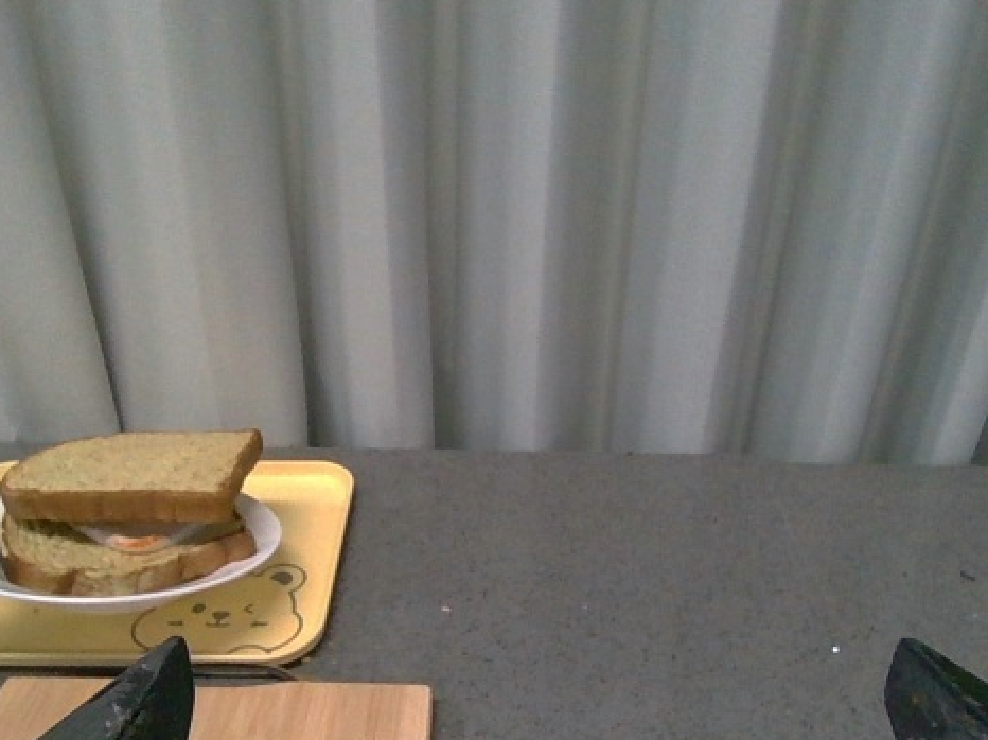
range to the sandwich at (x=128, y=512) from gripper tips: 17.3 inches
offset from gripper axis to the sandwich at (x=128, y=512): left: 7.8 inches / down: 7.8 inches
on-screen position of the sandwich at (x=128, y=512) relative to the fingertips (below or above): above
